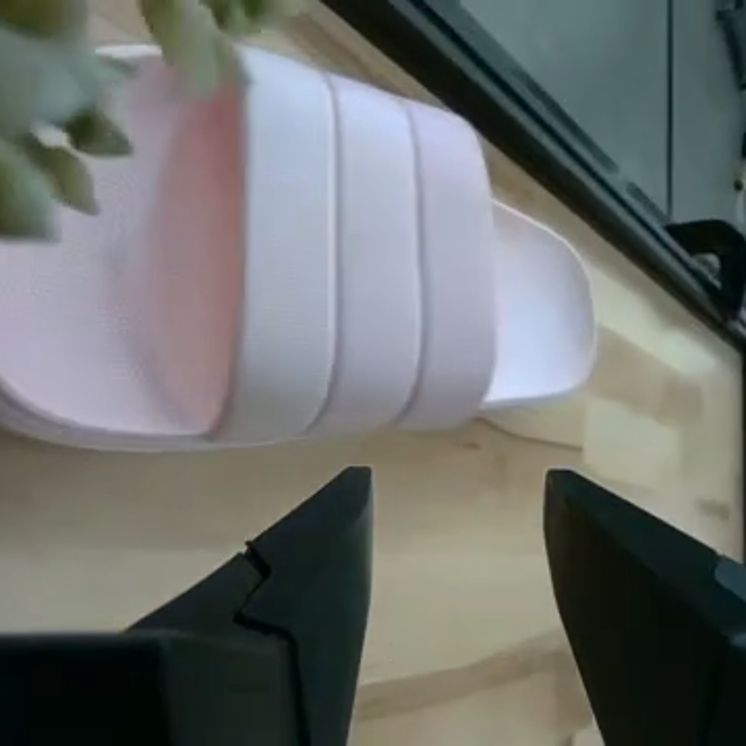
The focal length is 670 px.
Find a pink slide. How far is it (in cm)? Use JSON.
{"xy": [303, 291], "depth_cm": 15.6}
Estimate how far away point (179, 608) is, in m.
0.062
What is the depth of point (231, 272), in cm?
15.1
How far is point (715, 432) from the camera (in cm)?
55.0
